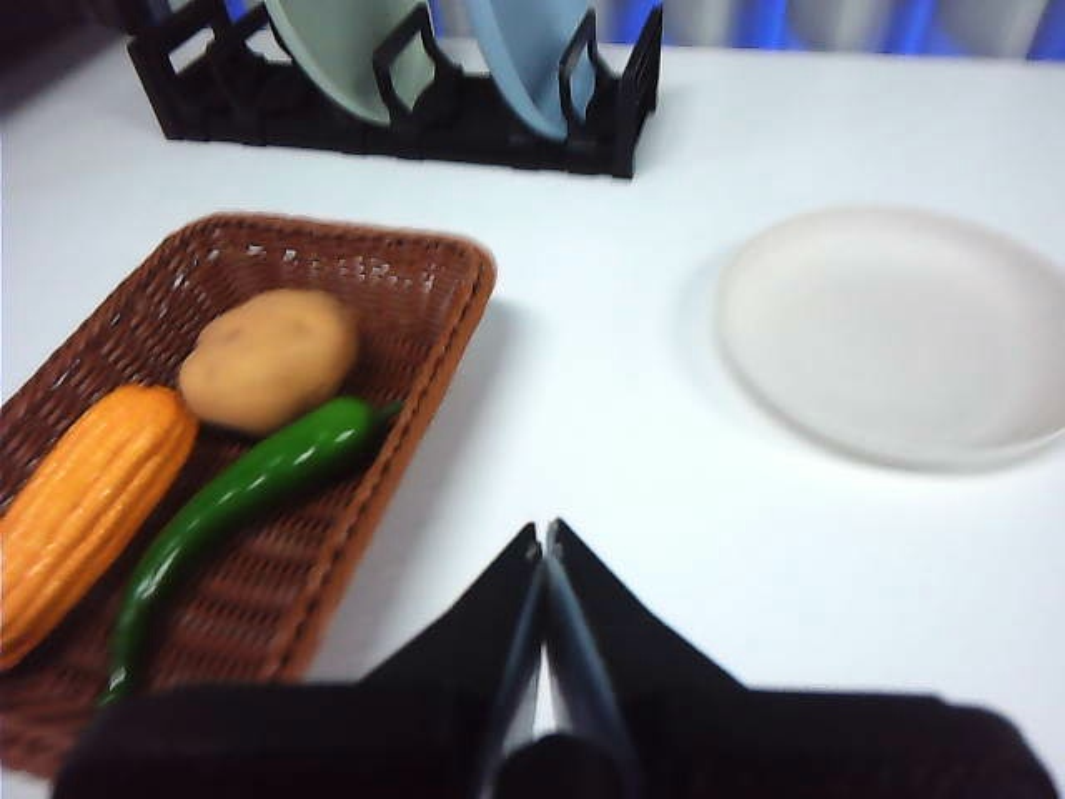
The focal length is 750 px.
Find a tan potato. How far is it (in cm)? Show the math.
Position in the image: (270, 357)
Edges: (186, 407), (351, 313)
Size in the image = √((351 − 186)² + (407 − 313)²) = 190 px
True size ≈ 8.8 cm
Distance = focal length × true size / size in the image = 750 × 8.8 / 190 = 34.7 cm
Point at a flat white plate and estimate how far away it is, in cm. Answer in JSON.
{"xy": [891, 333], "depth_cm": 43.1}
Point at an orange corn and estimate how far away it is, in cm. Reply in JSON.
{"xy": [84, 508], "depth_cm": 30.7}
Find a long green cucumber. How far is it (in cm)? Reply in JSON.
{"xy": [235, 501], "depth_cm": 32.8}
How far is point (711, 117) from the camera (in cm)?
63.5
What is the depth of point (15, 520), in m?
0.30
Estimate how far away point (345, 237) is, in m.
0.42
